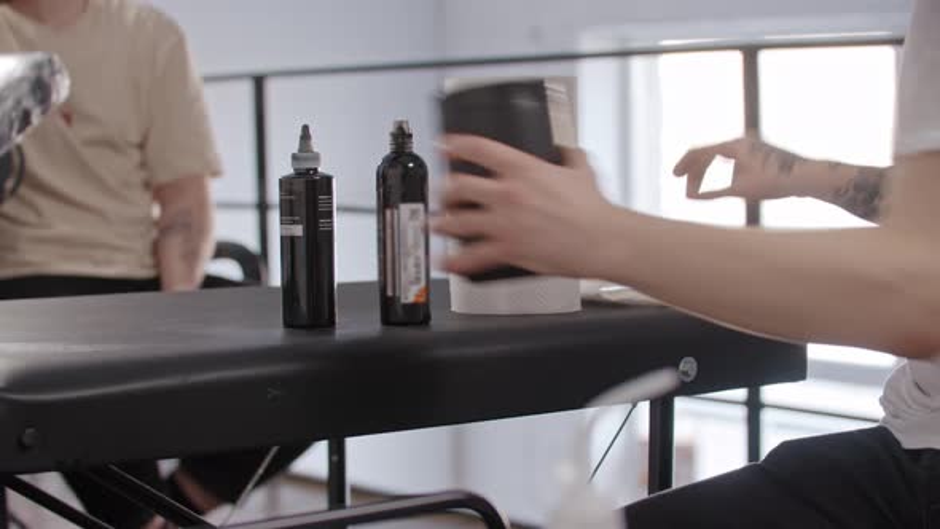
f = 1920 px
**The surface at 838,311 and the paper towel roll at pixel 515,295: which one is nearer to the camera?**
the surface at 838,311

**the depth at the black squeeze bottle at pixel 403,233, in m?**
approximately 1.867 m

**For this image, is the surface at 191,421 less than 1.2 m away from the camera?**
no

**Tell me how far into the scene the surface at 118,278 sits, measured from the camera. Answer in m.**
approximately 2.903 m

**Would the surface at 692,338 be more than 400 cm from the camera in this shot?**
no

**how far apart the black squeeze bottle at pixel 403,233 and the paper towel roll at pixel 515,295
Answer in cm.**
approximately 15.9 cm

